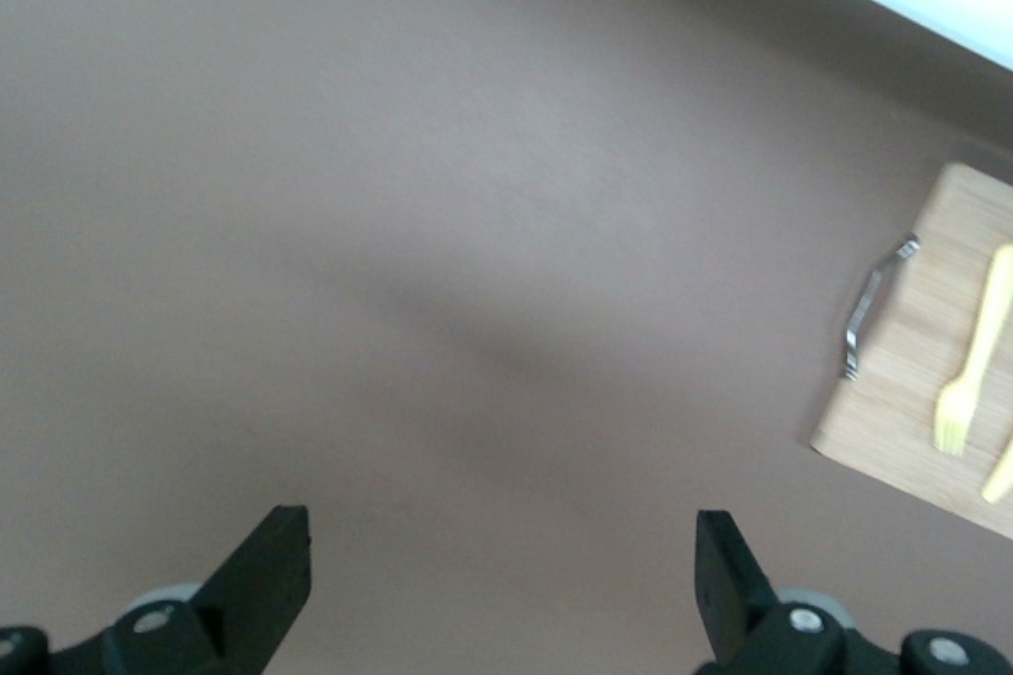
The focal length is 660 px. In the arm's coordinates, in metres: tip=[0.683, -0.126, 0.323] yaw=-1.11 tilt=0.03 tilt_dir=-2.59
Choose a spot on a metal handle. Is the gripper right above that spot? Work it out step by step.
Metal handle: pixel (861, 307)
Going straight down, the gripper lands at: (532, 307)
Error right in the picture ≈ 0.250 m
Error up in the picture ≈ -0.006 m
Picture right, in the arm's axes = (cos(yaw), sin(yaw)) = (cos(-1.11), sin(-1.11)) = (0.445, -0.896)
Picture up, in the arm's axes = (-sin(yaw), cos(yaw)) = (0.896, 0.445)
Move = error right × picture right + error up × picture up = 0.250 × (0.445, -0.896) + (-0.006) × (0.896, 0.445) = (0.106, -0.227) m
Goal = tip + move = (0.683, -0.126) + (0.106, -0.227) = (0.789, -0.353) m
Distance to move = √(0.106² + (-0.227)²) = 0.251 m
Lined up (within 0.02 m)? 0.251 ≥ 0.02, so no
